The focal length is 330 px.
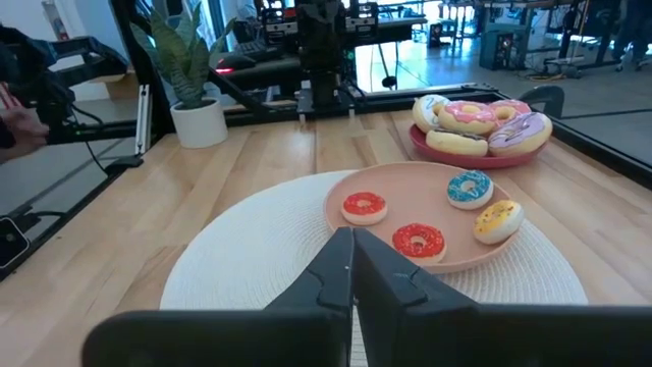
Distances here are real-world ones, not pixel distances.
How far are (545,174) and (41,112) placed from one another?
917mm

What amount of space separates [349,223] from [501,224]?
0.476 ft

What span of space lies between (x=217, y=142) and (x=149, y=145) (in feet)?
0.45

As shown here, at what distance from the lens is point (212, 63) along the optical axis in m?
0.60

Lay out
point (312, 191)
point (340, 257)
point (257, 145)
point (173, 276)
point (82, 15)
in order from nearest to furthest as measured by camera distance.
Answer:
point (340, 257), point (173, 276), point (312, 191), point (257, 145), point (82, 15)

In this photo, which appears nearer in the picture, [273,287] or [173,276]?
[273,287]

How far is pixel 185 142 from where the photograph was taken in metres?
0.63

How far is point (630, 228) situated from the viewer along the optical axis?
0.33m

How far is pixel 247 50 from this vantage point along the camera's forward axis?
99.1cm

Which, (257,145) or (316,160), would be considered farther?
(257,145)

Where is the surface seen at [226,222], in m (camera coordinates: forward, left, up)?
(0.391, 0.115, -0.042)

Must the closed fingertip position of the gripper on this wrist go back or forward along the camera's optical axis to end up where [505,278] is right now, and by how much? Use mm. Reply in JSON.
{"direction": "forward", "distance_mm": 172}

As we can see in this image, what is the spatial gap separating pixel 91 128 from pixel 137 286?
1.891ft

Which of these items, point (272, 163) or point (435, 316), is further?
point (272, 163)

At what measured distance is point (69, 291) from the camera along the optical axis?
31.6 centimetres

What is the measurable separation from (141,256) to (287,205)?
0.17 meters

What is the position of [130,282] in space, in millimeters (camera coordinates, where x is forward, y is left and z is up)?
(320, 188, -93)

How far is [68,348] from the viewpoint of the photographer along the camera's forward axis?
262mm

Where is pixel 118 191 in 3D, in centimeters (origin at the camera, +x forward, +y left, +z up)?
(49.7, 31.0, -0.6)

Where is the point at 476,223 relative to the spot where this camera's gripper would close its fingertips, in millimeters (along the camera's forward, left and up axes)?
(206, -134, -17)

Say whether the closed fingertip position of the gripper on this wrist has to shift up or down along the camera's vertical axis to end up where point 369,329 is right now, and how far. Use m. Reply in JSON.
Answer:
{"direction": "down", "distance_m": 0.018}

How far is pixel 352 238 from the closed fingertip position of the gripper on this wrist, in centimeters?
1.4

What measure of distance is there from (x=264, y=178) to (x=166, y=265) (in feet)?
0.62

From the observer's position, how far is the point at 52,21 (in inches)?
134.82

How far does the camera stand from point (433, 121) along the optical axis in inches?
19.45

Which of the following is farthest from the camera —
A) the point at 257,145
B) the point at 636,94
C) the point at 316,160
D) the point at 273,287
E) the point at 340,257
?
the point at 636,94

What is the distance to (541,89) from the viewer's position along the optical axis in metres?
0.61
